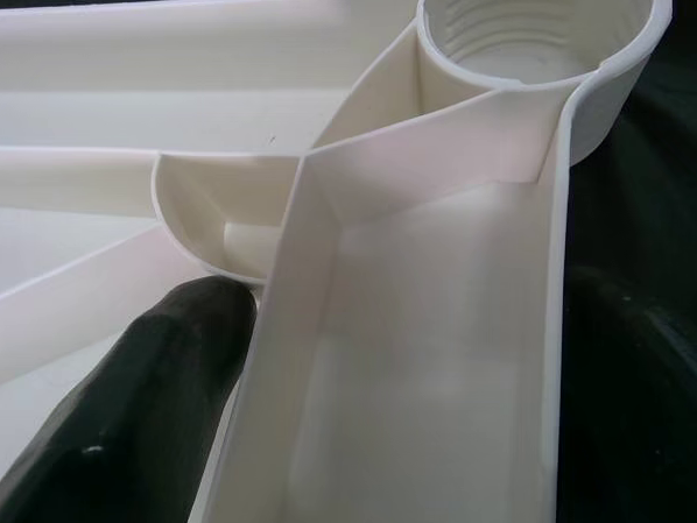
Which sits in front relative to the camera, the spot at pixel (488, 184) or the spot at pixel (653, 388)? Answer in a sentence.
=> In the depth comparison of the spot at pixel (488, 184) and the spot at pixel (653, 388), the closer one is the spot at pixel (653, 388).
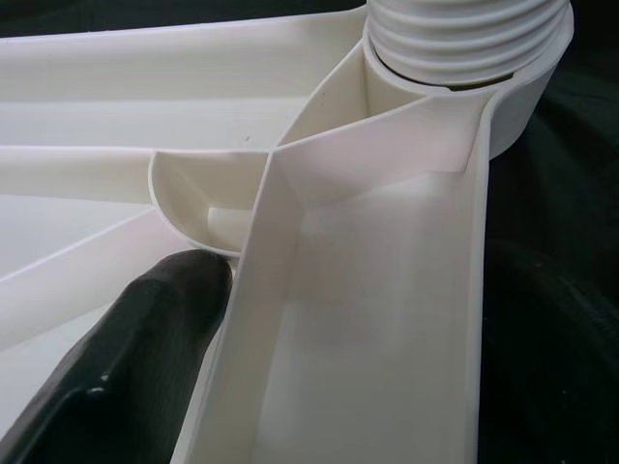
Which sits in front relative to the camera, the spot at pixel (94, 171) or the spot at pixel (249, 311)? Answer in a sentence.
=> In the depth comparison of the spot at pixel (94, 171) and the spot at pixel (249, 311), the closer one is the spot at pixel (249, 311).
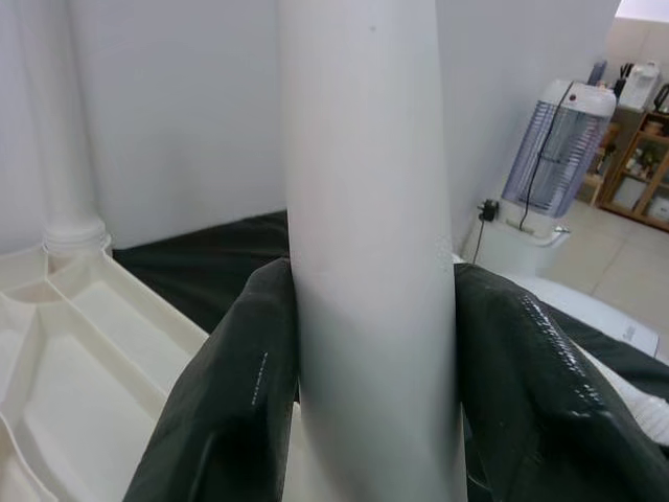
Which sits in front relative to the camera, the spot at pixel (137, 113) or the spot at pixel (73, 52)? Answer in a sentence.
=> In the depth comparison of the spot at pixel (137, 113) and the spot at pixel (73, 52), the closer one is the spot at pixel (73, 52).
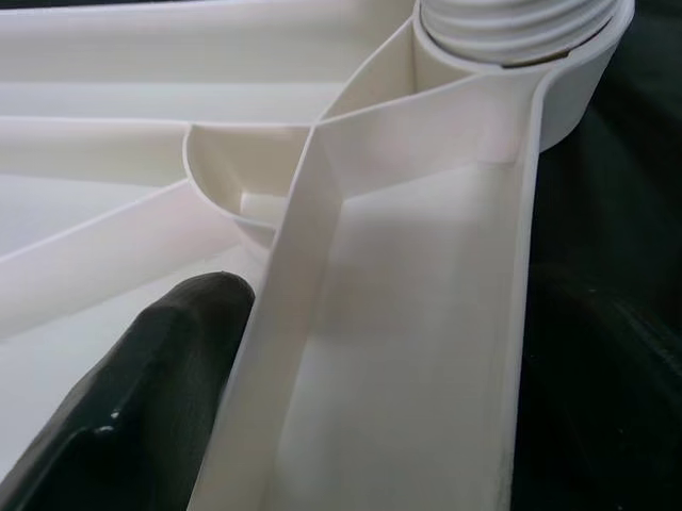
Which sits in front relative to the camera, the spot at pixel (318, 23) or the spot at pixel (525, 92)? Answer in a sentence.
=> In the depth comparison of the spot at pixel (318, 23) and the spot at pixel (525, 92), the closer one is the spot at pixel (525, 92).
